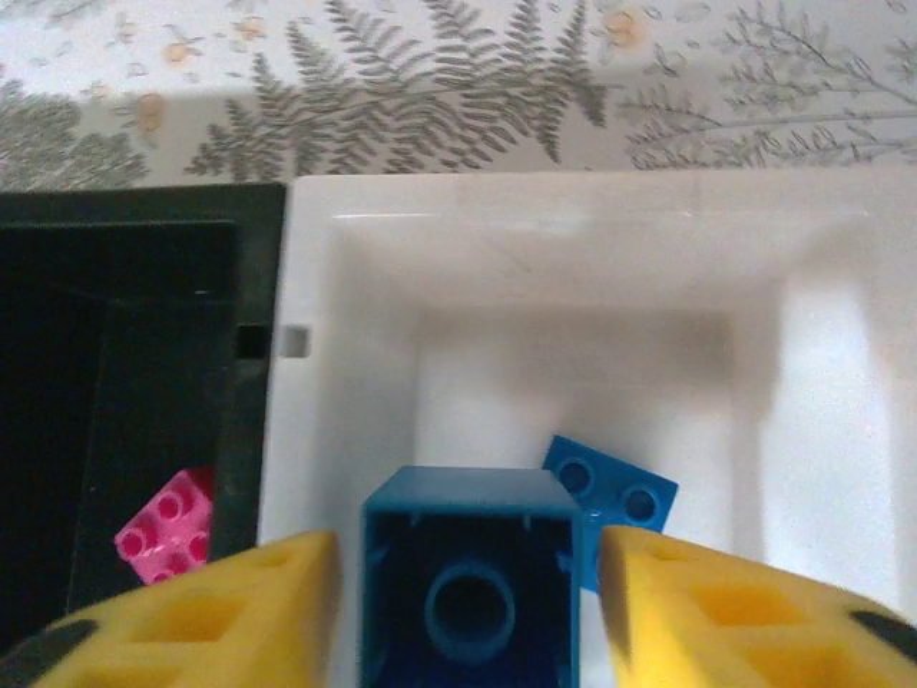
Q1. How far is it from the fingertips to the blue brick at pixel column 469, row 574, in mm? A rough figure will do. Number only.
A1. 7

